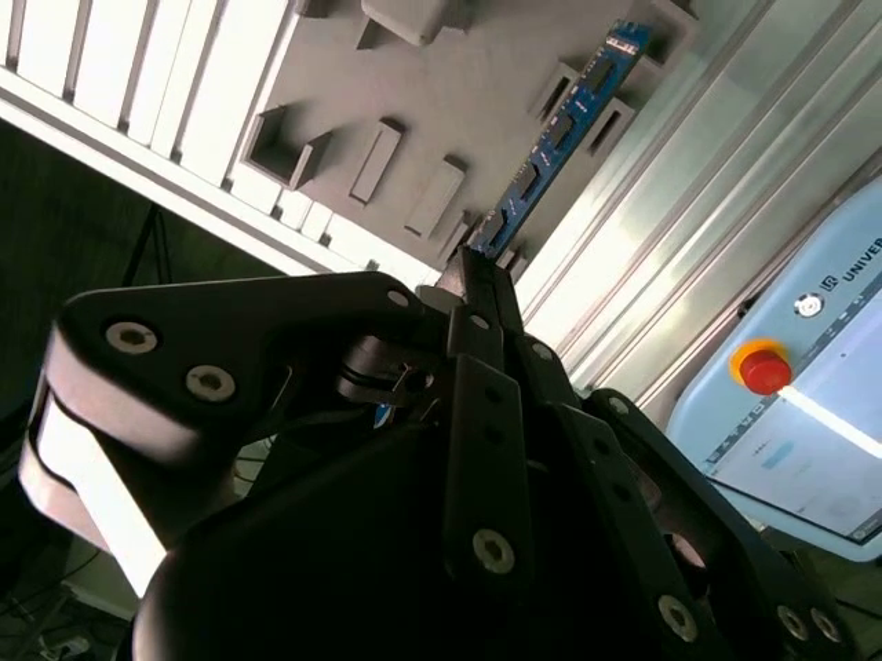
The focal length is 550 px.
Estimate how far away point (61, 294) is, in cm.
144.2
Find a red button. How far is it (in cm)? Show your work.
Pixel: (766, 372)
Endpoints: (755, 351), (775, 391)
Apparent size = √((775 − 755)² + (391 − 351)²) = 45 px
Physical size ≈ 2.9 cm
Distance from the camera = focal length × physical size / apparent size = 550 × 2.9 / 45 = 35.4 cm
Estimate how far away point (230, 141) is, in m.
0.38
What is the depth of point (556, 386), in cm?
11.8
